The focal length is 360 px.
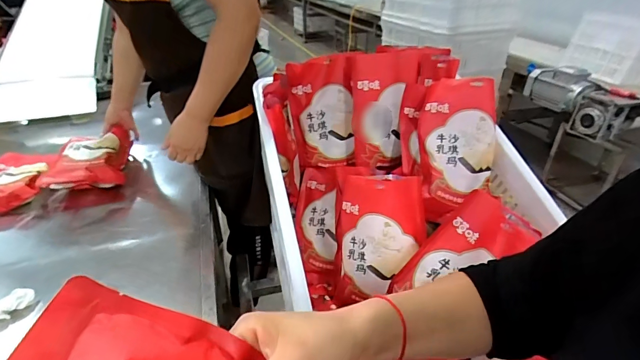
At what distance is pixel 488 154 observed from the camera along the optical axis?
70.5cm

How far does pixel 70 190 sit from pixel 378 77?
856 mm

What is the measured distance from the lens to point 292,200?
2.676 ft

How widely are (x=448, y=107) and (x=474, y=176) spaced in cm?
14.4

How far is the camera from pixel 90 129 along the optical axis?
1.433 meters

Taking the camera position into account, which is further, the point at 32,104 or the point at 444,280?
the point at 32,104

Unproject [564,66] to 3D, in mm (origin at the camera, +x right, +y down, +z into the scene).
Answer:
(1247, -580, 1845)

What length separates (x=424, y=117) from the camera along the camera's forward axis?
72.6cm

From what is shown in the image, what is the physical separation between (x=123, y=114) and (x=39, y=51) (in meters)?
0.839

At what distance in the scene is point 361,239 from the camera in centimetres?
65.1

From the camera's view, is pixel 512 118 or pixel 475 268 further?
pixel 512 118

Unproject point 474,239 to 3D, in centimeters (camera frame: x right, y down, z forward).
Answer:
(24.0, 9.2, 56.0)

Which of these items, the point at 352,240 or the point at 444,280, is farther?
the point at 352,240

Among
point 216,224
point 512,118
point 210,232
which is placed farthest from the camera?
point 512,118

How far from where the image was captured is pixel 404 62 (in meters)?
0.789

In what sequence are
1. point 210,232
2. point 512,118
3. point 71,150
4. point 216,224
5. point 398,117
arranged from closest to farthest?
point 398,117 < point 210,232 < point 71,150 < point 216,224 < point 512,118

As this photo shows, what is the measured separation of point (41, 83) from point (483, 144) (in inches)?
63.75

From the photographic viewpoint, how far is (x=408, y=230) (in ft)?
2.186

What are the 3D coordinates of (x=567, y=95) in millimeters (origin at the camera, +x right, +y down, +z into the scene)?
(1184, -406, 1732)

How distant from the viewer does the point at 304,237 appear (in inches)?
31.47

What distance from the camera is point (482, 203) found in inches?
23.25

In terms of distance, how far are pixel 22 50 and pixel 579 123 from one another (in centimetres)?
246.7

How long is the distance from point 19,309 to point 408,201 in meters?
0.734
